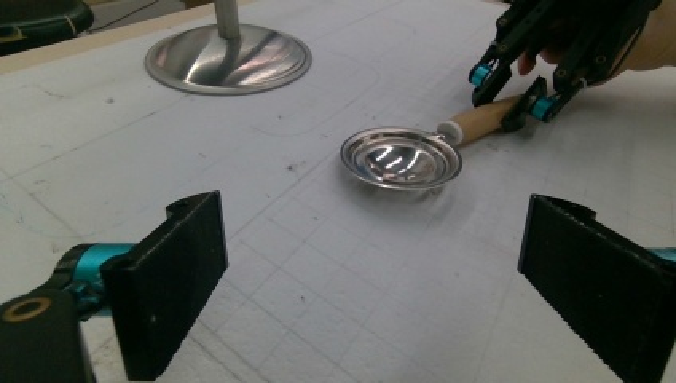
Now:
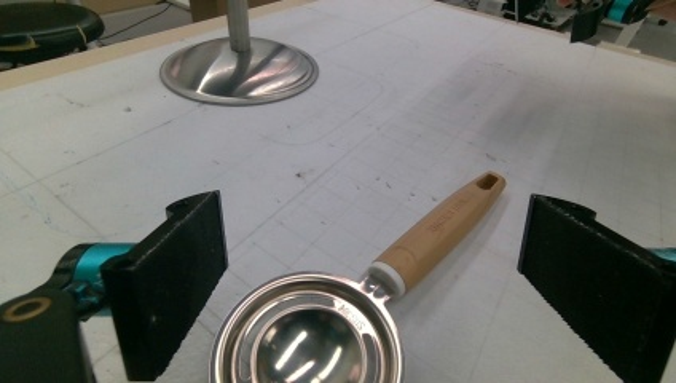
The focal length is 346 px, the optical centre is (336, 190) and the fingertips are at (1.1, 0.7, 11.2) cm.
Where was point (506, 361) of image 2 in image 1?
[510, 366]
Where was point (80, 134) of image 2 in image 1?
[58, 127]
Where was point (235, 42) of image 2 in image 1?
[223, 28]
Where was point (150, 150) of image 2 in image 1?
[133, 144]
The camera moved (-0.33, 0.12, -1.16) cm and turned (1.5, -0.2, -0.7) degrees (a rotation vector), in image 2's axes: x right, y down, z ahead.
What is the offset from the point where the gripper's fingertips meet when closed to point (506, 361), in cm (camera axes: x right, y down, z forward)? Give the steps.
Match in image 1: (510, 366)
Lens distortion: small
Without the rotation = (510, 366) rotated by (-1.5, 0.2, 0.7) degrees = (512, 380)
Parallax in y = 380 - 361 = 19 px
Pixels from centre = 380 - 190 = 190 px
Depth = (focal length * move down - pixels from centre * move ahead) / parallax = (346 * 0.12 - 190 * (-1.16)) / 19 = (41.52 - (-220.4)) / 19 = 261.92 / 19 = 13.8 cm
Right of the camera = (x - centre x) * depth / focal length = (506 - 336) * 13.8 / 346 = 6.8 cm
Down from the camera = (y - centre y) * depth / focal length = (361 - 190) * 13.8 / 346 = 6.8 cm
From the fingertips = (right, down, depth) - fingertips = (6.8, 6.8, 13.8) - (1.1, 0.7, 11.2) = (5.7, 6.1, 2.6) cm
Between the fingers? no
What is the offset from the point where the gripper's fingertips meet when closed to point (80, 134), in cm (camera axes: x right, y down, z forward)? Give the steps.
Match in image 1: (58, 127)
Lens distortion: small
Without the rotation = (58, 127) rotated by (-1.5, 0.2, 0.7) degrees = (62, 133)
Parallax in x = 62 - 80 = -18 px
Pixels from centre = 62 - 336 = -274 px
Depth = (focal length * move right - pixels from centre * move ahead) / parallax = (346 * (-0.33) - (-274) * (-1.16)) / (-18) = (-114.18 - 317.84) / (-18) = -432.02 / (-18) = 24.0 cm
Right of the camera ≈ -18.0 cm
Down from the camera ≈ -3.9 cm
From the fingertips = (right, down, depth) - fingertips = (-18.0, -3.9, 24.0) - (1.1, 0.7, 11.2) = (-19.1, -4.6, 12.8) cm
Between the fingers? no
